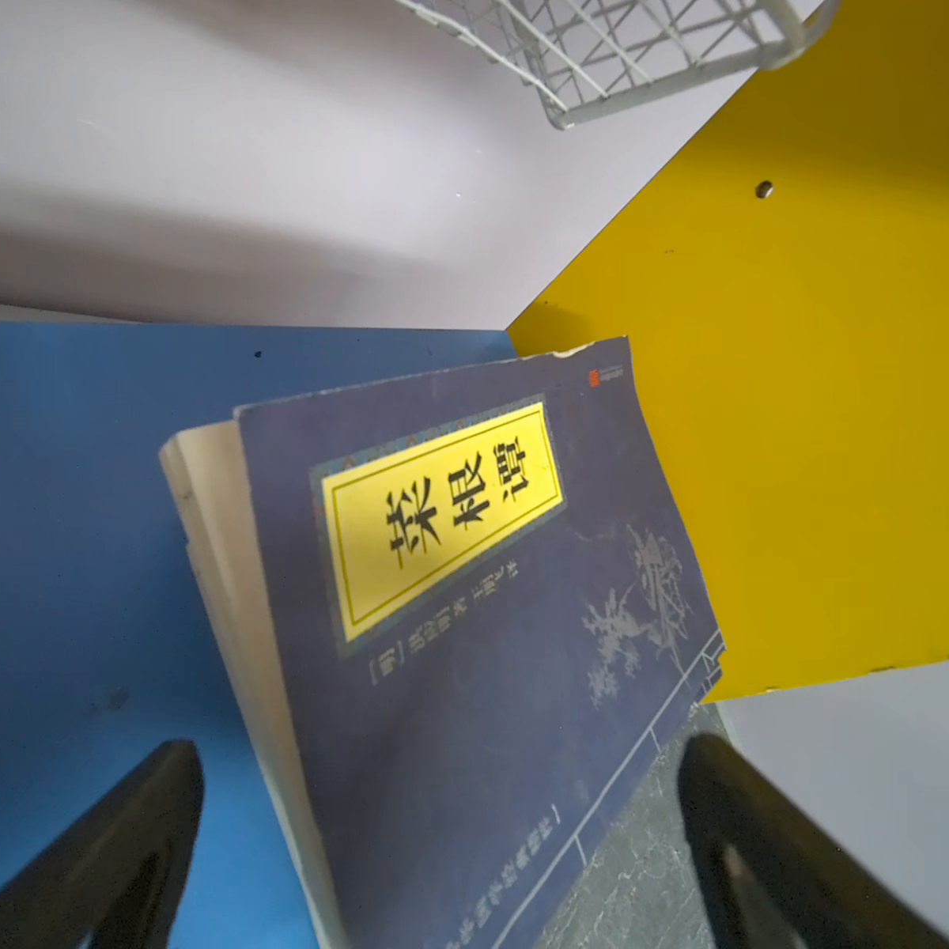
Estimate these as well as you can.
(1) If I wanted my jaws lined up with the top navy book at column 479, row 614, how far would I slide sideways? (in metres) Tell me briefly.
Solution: My estimate is 0.013 m to the right.
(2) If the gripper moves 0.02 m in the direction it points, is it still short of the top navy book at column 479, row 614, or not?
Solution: Yes
